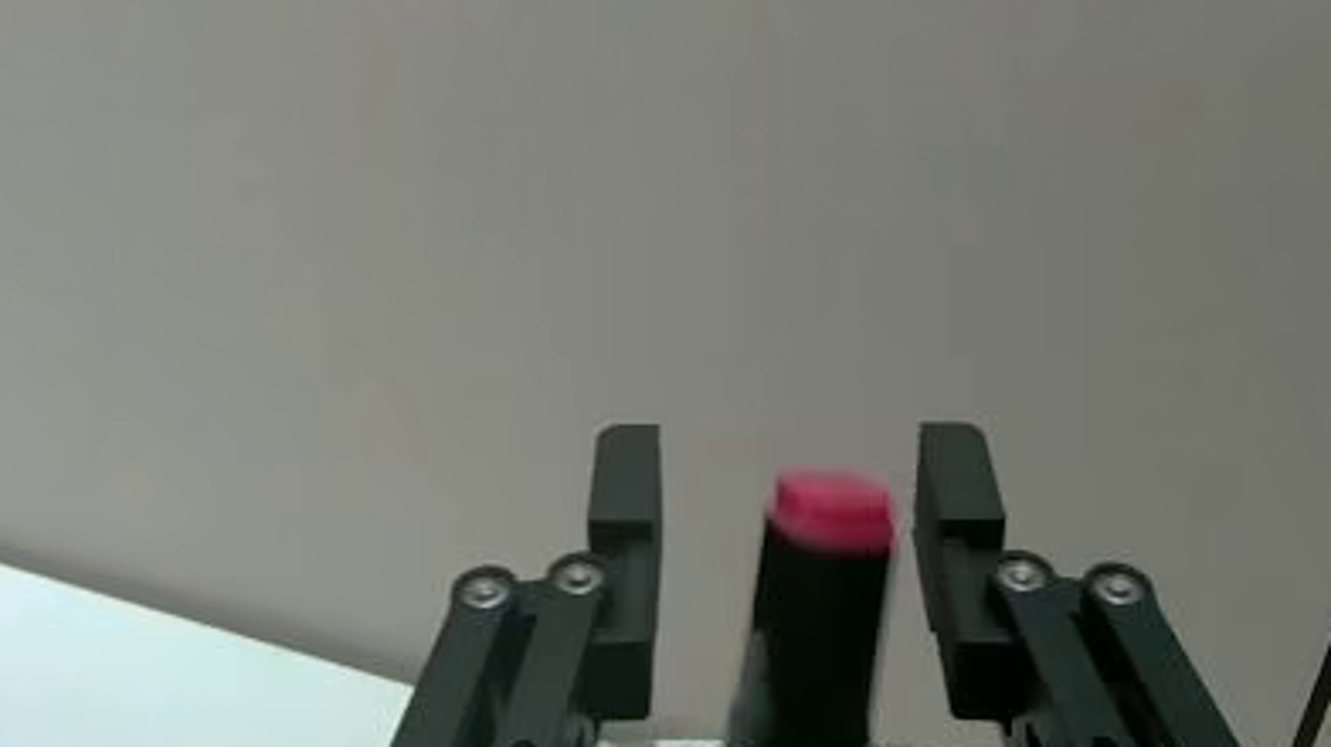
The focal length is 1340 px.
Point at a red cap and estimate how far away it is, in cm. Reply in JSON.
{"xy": [830, 514], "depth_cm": 15.1}
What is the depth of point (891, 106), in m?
0.276
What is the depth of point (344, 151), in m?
0.305
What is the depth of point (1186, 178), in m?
0.268
